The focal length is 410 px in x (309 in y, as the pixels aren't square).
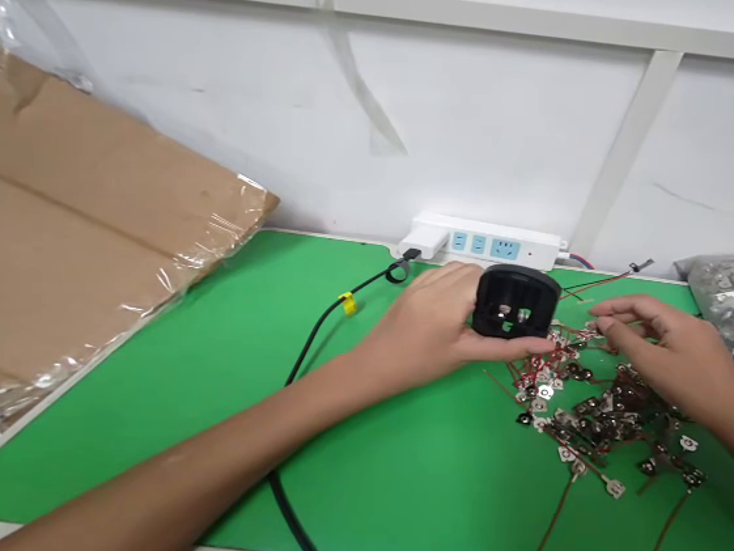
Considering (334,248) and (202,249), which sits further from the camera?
(334,248)

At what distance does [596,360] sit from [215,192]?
43.2 cm

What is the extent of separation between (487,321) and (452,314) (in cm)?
2.9

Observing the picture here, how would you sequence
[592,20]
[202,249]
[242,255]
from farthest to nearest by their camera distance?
[242,255] → [202,249] → [592,20]

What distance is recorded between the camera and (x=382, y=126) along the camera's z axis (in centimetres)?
43.1

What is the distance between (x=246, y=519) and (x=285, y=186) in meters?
0.427

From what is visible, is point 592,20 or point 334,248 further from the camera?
point 334,248

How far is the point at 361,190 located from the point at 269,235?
13.3 centimetres

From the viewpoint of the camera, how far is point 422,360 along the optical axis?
0.961 ft

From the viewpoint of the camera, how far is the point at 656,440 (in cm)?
29.5

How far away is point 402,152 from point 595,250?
29.0 centimetres

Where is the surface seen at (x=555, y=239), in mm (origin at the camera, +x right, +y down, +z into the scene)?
(215, -53, 441)

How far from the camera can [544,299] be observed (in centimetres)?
25.1

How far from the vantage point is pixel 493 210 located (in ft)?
1.563

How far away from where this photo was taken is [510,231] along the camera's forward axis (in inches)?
17.93

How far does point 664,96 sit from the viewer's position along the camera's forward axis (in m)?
0.302

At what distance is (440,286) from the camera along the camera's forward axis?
0.989 ft

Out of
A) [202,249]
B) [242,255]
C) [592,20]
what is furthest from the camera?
[242,255]

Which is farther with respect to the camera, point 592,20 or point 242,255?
point 242,255

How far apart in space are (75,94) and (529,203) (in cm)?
45.7

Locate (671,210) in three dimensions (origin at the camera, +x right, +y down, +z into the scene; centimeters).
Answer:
(35.1, -9.9, 40.5)

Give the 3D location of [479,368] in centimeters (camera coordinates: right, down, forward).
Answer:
(9.9, 11.1, 36.6)

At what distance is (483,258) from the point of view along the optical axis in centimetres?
48.5
